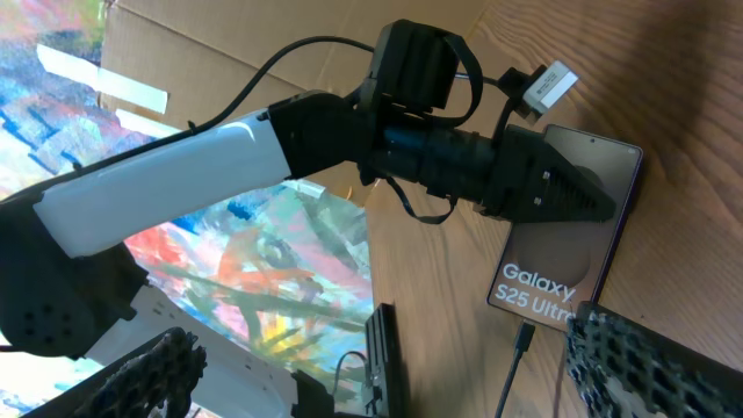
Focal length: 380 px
How far left or right of the fingertips is the phone at (558, 253) in millimetres? Return JSON. Use signs: + is right.
Answer: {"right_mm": 154}
Quick check: fingertips to the phone at (558, 253), along the approach axis, how far in millimetres? Return JSON.
Answer: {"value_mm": 191}
